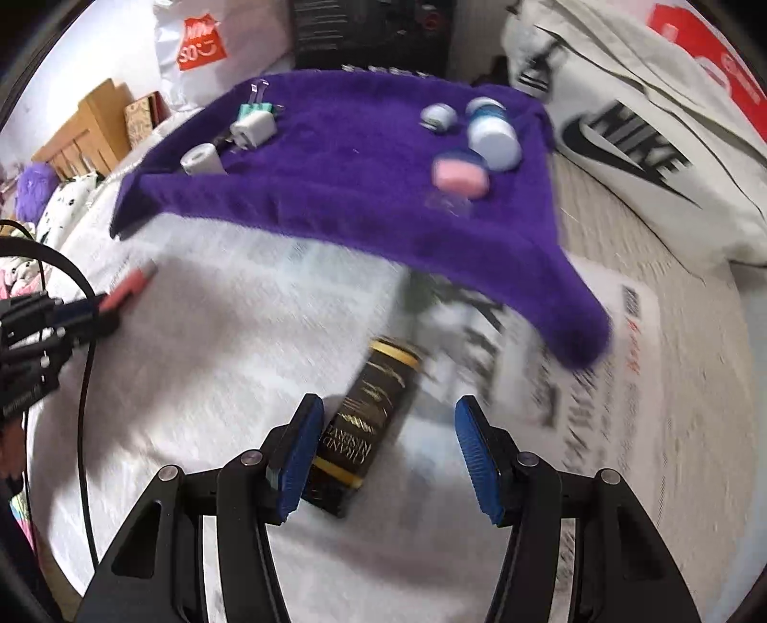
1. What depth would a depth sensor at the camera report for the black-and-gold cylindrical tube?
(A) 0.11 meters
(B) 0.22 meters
A
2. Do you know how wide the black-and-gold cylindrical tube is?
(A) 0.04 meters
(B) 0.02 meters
B
